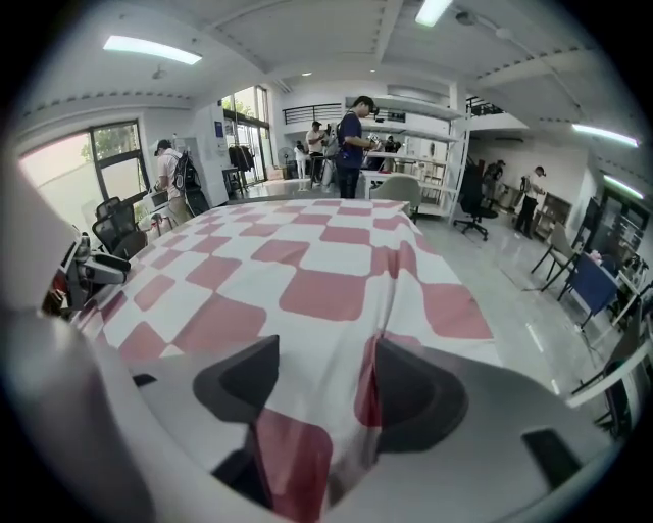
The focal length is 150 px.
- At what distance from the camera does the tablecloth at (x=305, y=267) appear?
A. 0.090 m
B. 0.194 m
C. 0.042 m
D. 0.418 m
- B
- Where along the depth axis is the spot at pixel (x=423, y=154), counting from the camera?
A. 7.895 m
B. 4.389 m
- B
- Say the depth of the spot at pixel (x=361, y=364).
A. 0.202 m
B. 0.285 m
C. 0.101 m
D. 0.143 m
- C
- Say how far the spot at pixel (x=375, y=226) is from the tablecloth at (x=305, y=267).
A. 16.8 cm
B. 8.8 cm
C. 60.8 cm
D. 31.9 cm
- A
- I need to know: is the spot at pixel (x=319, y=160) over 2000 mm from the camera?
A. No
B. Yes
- B
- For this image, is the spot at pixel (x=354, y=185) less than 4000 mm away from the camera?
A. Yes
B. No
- A
